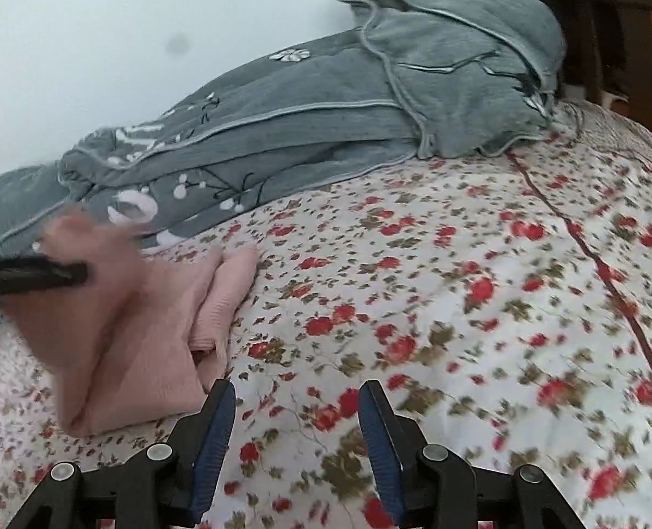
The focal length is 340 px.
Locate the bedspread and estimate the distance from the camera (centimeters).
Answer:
[480, 368], 18.8 centimeters

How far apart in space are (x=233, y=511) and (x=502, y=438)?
159 millimetres

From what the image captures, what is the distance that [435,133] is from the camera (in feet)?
1.443

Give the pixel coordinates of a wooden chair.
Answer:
[638,42]

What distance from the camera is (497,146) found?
43.4 centimetres

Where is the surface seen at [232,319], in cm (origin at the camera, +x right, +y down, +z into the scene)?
(-8.9, 5.1, 30.7)

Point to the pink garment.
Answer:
(149, 335)

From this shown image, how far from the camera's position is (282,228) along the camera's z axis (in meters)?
0.433

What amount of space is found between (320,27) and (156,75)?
40.0cm

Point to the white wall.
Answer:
(100, 15)

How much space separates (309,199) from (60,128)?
0.756 metres

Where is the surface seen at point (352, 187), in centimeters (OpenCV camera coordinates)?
(3.8, -10.9, 46.5)

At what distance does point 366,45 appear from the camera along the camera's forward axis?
1.409ft

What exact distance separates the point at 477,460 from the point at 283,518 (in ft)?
0.359

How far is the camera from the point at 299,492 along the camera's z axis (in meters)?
0.154

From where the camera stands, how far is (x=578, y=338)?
6.94 inches

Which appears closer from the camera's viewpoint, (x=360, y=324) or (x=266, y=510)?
(x=266, y=510)

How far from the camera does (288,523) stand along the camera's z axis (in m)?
0.141

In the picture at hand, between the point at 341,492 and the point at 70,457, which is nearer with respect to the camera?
the point at 341,492

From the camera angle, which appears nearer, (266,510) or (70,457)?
(266,510)

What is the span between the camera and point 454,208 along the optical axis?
361 millimetres
